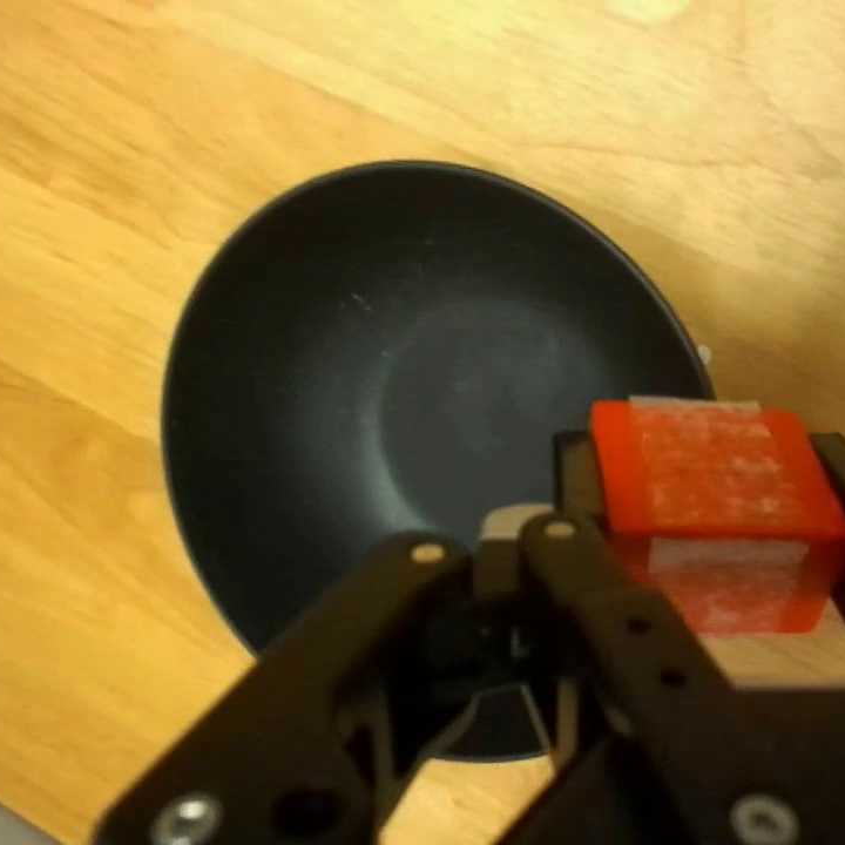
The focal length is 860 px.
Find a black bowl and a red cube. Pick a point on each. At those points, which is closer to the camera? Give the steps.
Black bowl: pixel (291, 353), depth ≈ 28.9 cm
Red cube: pixel (701, 468), depth ≈ 15.1 cm
Compare the depths: 15.1 < 28.9
Answer: red cube
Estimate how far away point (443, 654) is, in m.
0.114
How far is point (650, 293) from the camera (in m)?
0.206
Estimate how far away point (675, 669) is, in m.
0.089
